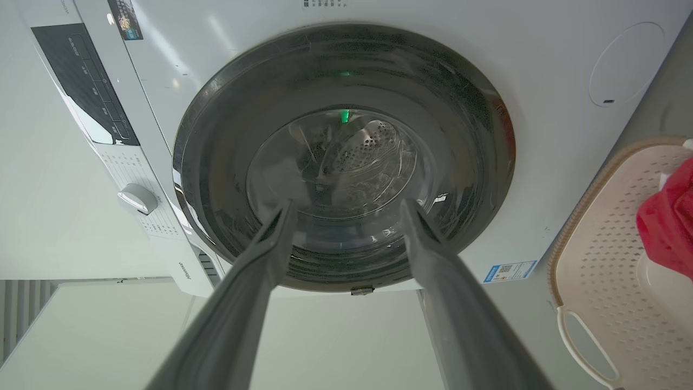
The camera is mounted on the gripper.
- So how far is the basket at (606, 259) from the spot at (112, 135)?
Options: 797 mm | 406 mm
- 797 mm
- Please tell me the depth of the basket at (606, 259) as seen from the camera.
Options: 78 mm | 418 mm | 137 mm | 239 mm
- 418 mm
- how far away is the spot at (257, 36) from the camera in this shot
Options: 148 mm | 294 mm
- 294 mm
- Depth to the spot at (195, 15), please.
Options: 280 mm | 607 mm
- 280 mm
- From where this photo was taken, how far away is the spot at (628, 266)?
Options: 412 mm | 712 mm
- 412 mm
- What's the distance from my viewpoint to the spot at (613, 251)?
Options: 409 mm | 269 mm
- 409 mm
- Can you tell me which is farther away, the spot at (84, 285) or the spot at (287, 144)?
Options: the spot at (84, 285) | the spot at (287, 144)
- the spot at (84, 285)
